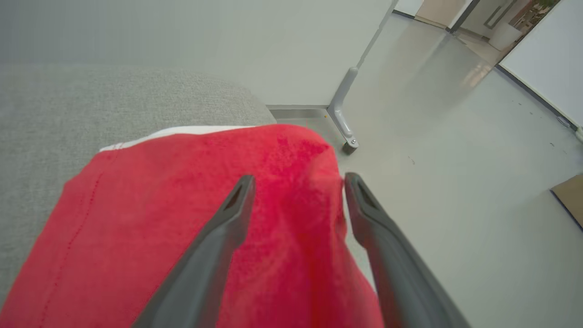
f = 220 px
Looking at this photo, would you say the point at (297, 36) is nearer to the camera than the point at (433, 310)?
No.
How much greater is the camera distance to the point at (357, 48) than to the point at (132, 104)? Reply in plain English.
Along the optical axis, the point at (357, 48) lies beyond the point at (132, 104) by 50.3 cm.
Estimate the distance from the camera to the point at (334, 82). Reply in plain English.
In this image, the depth of the point at (334, 82) is roughly 78.9 cm.
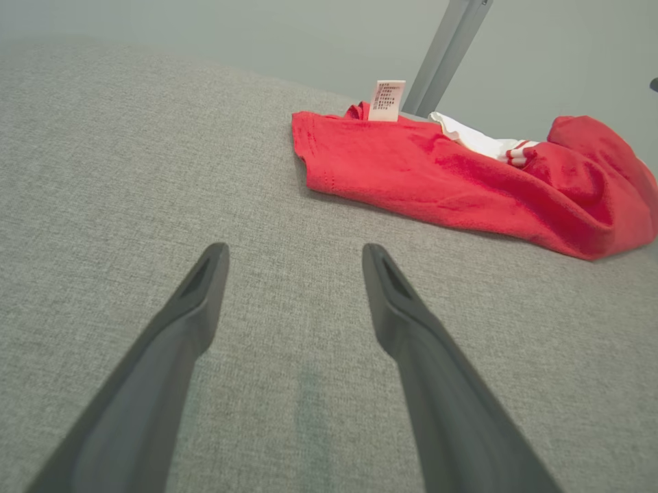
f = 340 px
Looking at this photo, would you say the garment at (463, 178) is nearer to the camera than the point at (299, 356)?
No.
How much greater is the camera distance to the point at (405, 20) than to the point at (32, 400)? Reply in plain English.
Along the optical axis, the point at (405, 20) lies beyond the point at (32, 400) by 47.8 cm.
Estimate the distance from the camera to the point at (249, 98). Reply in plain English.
In this image, the depth of the point at (249, 98) is roughly 29.6 cm.
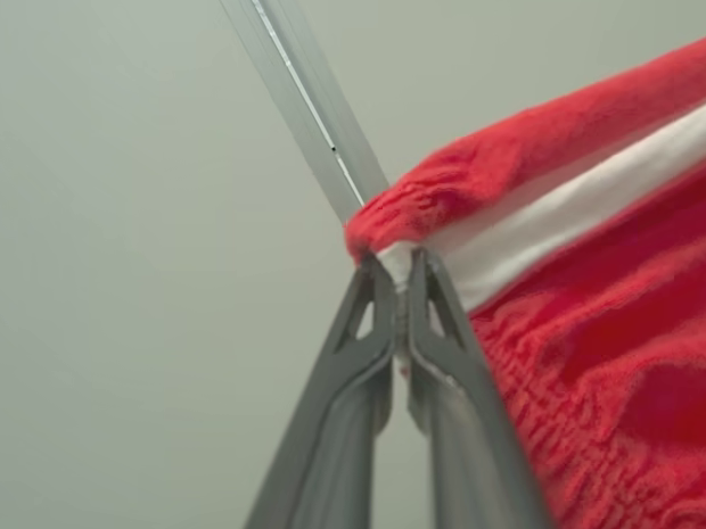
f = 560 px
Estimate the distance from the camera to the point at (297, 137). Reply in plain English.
In this image, the depth of the point at (297, 137) is roughly 63.9 cm.
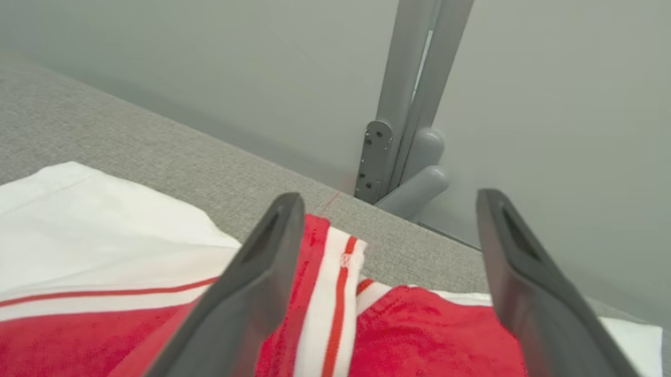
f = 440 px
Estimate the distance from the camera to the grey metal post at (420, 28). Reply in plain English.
In this image, the depth of the grey metal post at (420, 28) is roughly 44.9 cm.
